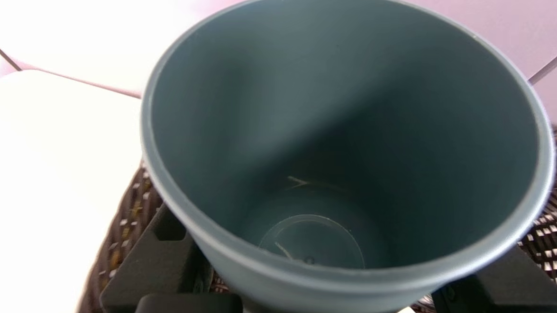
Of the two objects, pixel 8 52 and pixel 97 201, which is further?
pixel 8 52

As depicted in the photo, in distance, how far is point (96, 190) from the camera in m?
0.259

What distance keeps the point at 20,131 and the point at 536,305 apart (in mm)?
364

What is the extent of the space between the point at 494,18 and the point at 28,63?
397 millimetres

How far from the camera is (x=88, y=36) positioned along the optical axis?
0.247 meters

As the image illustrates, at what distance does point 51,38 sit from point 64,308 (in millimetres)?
219

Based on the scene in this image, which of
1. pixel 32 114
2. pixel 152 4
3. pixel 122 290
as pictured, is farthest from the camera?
pixel 32 114

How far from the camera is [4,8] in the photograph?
0.793ft

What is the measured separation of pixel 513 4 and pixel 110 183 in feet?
1.015

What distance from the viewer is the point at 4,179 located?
258 millimetres

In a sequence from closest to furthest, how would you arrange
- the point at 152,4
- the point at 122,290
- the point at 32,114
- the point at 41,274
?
the point at 122,290 → the point at 152,4 → the point at 41,274 → the point at 32,114

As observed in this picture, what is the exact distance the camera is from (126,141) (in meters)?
0.282

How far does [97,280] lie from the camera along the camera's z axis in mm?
132

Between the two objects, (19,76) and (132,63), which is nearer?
(132,63)

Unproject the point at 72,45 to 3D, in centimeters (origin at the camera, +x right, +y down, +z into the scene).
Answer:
(-17.7, -9.6, 26.2)

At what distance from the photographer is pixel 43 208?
0.250 metres

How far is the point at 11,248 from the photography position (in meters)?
0.235

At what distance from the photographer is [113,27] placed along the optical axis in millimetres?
231

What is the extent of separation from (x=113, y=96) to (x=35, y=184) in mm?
103

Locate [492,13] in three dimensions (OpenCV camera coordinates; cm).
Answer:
(12.2, -8.1, 17.0)

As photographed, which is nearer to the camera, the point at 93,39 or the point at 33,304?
the point at 33,304

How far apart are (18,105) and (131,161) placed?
128 mm

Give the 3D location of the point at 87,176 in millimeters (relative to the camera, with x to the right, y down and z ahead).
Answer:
(-165, 18, 264)
